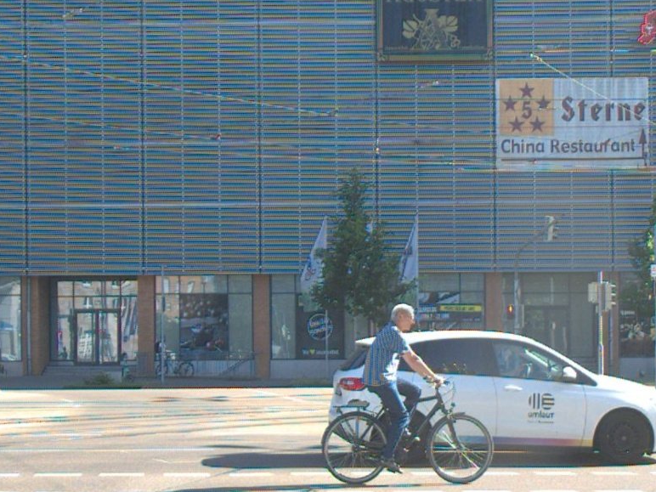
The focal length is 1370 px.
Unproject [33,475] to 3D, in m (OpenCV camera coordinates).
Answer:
(-3.18, 2.35, 14.72)

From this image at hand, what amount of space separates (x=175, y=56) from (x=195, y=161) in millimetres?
4705

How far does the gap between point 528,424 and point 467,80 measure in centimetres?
4802

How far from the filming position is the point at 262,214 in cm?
6310

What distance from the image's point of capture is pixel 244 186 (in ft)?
208

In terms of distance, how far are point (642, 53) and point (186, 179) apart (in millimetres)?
21571

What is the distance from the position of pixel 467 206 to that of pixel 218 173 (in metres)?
11.5

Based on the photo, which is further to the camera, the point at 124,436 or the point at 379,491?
the point at 124,436

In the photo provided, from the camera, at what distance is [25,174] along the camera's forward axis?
209ft

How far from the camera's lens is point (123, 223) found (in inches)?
2495

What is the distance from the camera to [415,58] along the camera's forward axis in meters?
63.1

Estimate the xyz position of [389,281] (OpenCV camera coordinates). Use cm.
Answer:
(286, 158, 6338)

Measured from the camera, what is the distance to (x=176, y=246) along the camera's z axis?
63199 mm

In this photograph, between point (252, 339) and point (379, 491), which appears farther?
point (252, 339)

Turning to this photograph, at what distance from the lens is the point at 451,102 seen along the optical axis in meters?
63.2

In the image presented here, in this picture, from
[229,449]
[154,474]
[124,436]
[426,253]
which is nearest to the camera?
[154,474]

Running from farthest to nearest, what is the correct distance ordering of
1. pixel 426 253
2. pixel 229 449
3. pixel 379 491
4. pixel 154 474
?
1. pixel 426 253
2. pixel 229 449
3. pixel 154 474
4. pixel 379 491

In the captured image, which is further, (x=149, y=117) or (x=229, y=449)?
(x=149, y=117)

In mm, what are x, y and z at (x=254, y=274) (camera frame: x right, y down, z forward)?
(-3379, 1272, 63450)

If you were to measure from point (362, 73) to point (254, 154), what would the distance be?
14.9 m

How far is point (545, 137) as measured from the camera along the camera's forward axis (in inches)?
2478

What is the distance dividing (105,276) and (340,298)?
1565 cm

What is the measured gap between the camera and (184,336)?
63443 millimetres
